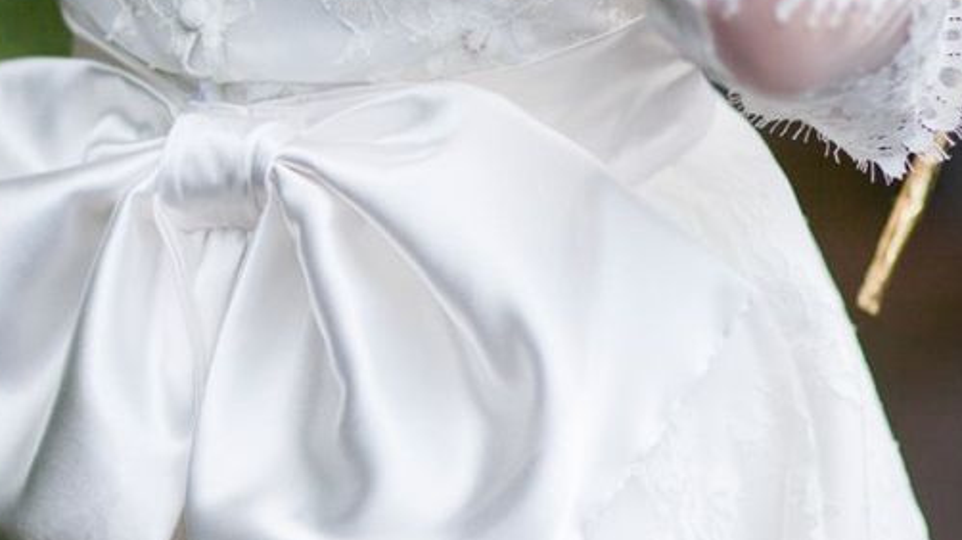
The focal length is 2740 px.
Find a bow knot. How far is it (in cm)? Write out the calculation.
Location: (219, 167)
Edge pixels: (171, 219), (263, 119)
Size in pixels = √((263 − 171)² + (219 − 119)²) = 136 px
True size ≈ 6.3 cm
Distance = focal length × true size ÷ size in pixels = 2740 × 6.3 ÷ 136 = 126.9 cm
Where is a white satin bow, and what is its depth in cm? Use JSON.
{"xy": [322, 359], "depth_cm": 126.5}
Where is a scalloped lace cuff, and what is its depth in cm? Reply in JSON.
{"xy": [909, 77], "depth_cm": 121.2}
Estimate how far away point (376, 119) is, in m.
1.282
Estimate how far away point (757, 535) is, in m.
1.326
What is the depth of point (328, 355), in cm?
125.6
